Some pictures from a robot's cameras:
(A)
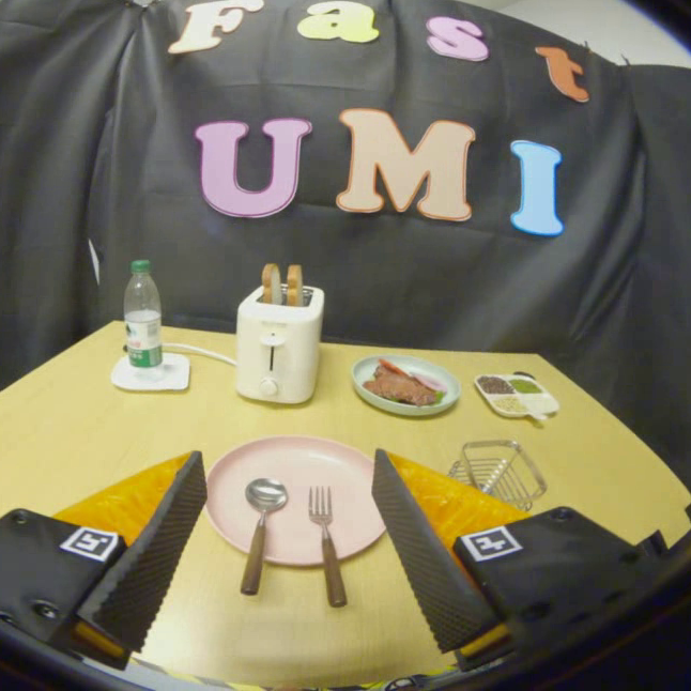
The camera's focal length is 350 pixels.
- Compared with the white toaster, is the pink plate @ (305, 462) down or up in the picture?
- Down
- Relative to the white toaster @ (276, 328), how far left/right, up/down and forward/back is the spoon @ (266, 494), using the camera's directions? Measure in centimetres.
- 0.3 cm left, 20.1 cm down, 15.8 cm back
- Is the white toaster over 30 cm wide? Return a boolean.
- False
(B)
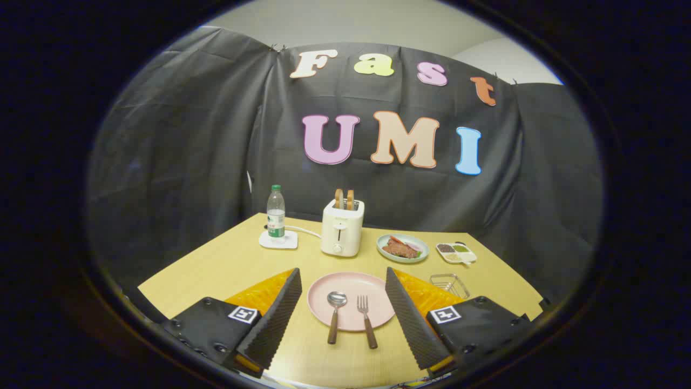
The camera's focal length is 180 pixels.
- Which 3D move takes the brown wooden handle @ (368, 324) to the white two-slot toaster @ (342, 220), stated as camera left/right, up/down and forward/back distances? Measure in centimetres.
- 5.6 cm left, 20.1 cm up, 25.7 cm forward
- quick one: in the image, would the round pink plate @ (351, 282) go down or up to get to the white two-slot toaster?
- Up
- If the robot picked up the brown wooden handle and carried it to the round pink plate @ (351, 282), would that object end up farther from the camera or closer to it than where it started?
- Farther
